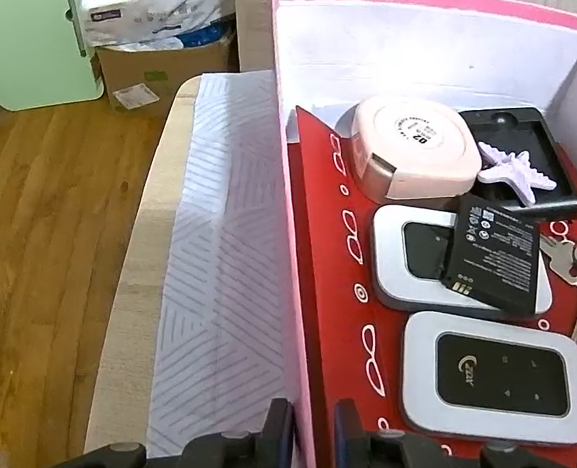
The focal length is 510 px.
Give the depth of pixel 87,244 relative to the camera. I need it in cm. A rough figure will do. Roughly 113 centimeters.
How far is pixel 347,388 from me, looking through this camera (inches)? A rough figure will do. Roughly 8 inches.
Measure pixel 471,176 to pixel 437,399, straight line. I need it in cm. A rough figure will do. Roughly 13 centimeters.
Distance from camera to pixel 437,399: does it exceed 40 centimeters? No.
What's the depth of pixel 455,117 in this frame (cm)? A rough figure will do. Roughly 30 centimeters.
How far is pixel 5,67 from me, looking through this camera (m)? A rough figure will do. Roughly 1.33 meters.
